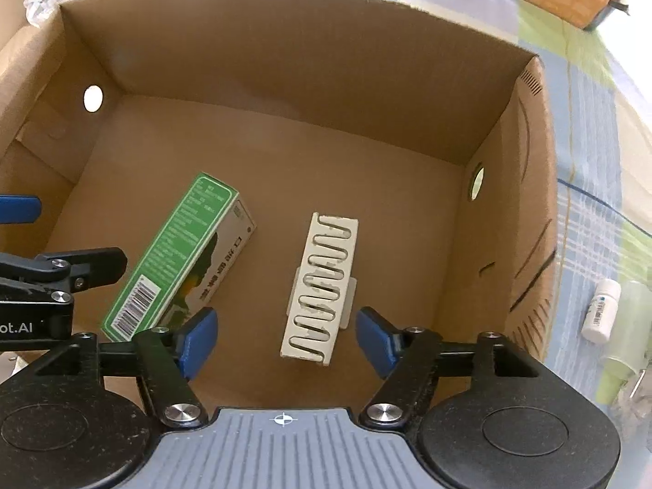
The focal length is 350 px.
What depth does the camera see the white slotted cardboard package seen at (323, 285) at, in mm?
188 mm.

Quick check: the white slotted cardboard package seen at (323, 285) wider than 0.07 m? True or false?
False.

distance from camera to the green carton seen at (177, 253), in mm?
189 mm.

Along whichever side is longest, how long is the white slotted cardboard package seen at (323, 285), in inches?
3.2 in.

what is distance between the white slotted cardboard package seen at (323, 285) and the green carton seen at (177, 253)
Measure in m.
0.084 m.

